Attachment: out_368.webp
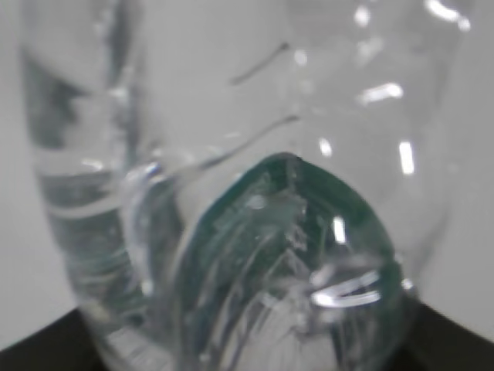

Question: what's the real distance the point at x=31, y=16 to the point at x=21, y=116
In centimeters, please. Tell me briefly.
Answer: ~8.0 centimeters

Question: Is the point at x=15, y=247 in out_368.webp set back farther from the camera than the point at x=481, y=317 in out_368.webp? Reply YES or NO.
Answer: YES.

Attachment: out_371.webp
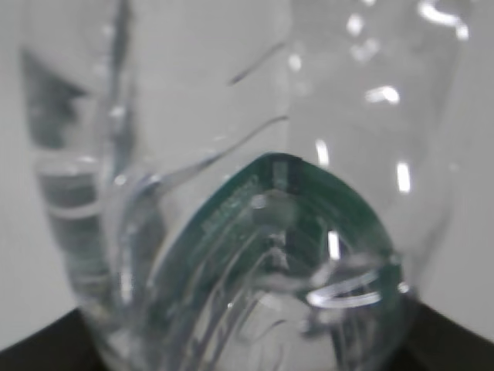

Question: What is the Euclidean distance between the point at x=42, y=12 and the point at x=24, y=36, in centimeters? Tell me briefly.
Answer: ~2.6 centimeters

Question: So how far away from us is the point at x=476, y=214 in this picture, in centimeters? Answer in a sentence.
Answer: The depth is 30.3 centimeters.

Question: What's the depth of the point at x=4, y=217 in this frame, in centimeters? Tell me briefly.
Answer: Somewhere near 34.1 centimeters.

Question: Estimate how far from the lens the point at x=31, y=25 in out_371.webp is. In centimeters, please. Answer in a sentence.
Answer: It's 32.6 centimeters away.

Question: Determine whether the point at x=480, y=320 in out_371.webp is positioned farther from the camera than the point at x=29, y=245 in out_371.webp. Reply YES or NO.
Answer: NO.

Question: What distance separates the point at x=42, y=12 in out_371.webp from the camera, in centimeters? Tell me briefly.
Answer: About 32.9 centimeters from the camera.

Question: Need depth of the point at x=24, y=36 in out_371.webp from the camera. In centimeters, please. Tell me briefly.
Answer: Looks like 32.4 centimeters.

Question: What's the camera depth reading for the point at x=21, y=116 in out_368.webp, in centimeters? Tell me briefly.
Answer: Estimated at 31.2 centimeters.

